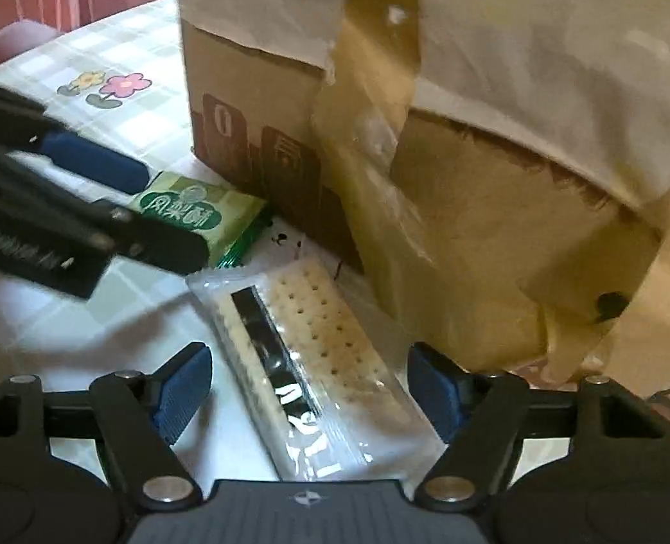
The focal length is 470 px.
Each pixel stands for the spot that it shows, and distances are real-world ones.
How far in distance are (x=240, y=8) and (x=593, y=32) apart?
127mm

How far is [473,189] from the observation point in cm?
14.1

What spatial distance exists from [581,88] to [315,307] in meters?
0.11

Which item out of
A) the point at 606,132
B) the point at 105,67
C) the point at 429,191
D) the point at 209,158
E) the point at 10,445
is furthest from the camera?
the point at 105,67

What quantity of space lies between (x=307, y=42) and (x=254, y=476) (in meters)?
0.15

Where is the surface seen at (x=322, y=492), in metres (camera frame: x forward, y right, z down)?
(0.059, -0.001, 0.029)

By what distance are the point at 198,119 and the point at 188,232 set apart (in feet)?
0.31

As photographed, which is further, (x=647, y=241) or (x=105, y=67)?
(x=105, y=67)

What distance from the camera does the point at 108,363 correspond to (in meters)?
0.17

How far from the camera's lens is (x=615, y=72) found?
0.297 feet

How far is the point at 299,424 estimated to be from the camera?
15.0cm

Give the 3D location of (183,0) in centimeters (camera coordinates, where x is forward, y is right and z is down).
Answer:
(18.1, -6.7, -12.0)

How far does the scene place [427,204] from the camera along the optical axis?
158mm

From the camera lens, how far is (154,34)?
0.39 metres

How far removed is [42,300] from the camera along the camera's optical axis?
0.19 meters

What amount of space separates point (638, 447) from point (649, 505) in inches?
0.56

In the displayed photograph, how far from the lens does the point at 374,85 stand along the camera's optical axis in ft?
0.44

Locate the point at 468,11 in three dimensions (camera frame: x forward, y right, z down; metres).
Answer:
(0.106, 0.035, -0.066)

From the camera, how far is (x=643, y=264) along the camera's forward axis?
0.11 m

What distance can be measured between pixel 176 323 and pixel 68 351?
0.160ft

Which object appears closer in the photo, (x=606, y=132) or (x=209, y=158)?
(x=606, y=132)

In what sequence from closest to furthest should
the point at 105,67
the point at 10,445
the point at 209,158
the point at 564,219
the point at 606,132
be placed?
the point at 10,445 < the point at 606,132 < the point at 564,219 < the point at 209,158 < the point at 105,67

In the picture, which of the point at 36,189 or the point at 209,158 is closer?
the point at 36,189
